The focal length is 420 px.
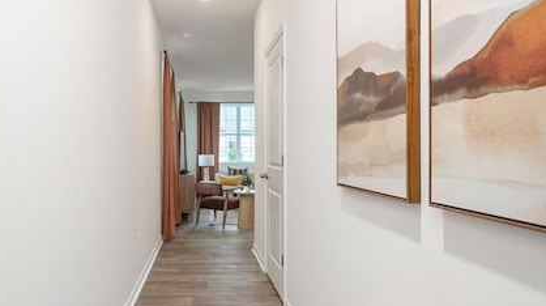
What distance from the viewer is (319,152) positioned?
211cm

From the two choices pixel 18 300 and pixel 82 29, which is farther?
pixel 82 29

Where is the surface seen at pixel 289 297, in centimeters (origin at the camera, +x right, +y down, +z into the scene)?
(10, 96, 277)

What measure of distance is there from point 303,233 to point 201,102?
26.9ft

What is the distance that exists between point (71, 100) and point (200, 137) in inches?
341

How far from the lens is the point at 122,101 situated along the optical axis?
2.56 metres

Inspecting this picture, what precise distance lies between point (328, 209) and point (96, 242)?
1.12 metres

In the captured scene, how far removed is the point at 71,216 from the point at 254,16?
362 cm

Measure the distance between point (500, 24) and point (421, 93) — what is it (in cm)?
32

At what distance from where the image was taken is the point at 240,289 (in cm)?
328

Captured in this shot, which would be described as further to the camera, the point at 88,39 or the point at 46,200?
the point at 88,39

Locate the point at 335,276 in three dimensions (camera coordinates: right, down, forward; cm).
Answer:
(27, 55, 188)

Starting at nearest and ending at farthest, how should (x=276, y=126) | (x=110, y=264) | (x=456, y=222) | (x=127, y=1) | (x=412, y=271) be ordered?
(x=456, y=222), (x=412, y=271), (x=110, y=264), (x=127, y=1), (x=276, y=126)

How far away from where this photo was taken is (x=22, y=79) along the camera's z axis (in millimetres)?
1159

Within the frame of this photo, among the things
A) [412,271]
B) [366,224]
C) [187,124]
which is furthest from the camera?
[187,124]

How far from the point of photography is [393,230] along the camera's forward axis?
135cm

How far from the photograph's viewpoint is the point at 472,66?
949 millimetres

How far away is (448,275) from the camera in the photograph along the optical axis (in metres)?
1.07

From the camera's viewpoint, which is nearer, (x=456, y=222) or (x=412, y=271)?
(x=456, y=222)

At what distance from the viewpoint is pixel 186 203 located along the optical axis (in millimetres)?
6660

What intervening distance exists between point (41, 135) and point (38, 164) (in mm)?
97

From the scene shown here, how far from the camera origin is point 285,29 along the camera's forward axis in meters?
2.99

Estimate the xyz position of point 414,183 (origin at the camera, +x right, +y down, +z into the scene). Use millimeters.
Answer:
(377, 85, 1193)
